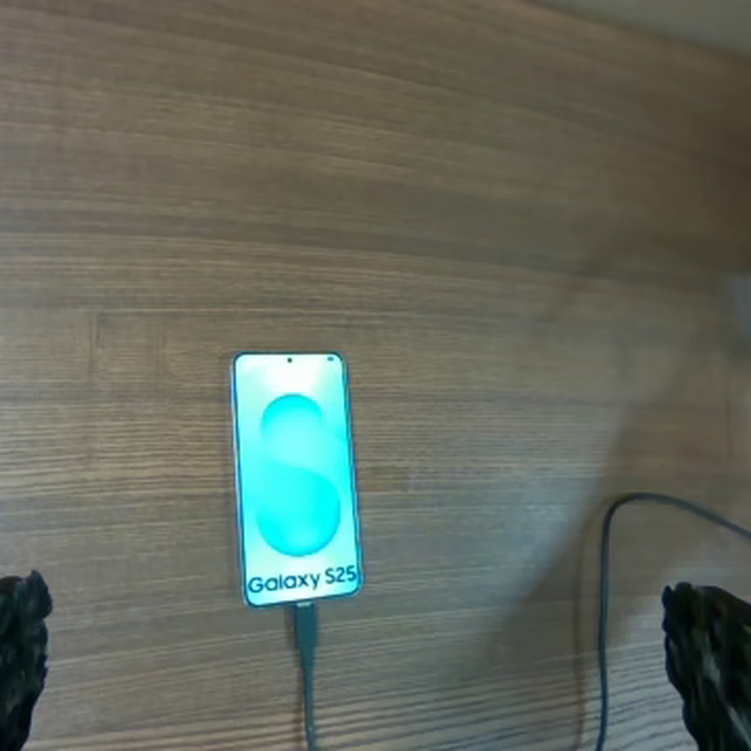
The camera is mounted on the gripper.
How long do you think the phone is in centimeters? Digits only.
14.4
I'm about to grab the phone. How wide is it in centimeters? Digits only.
6.9
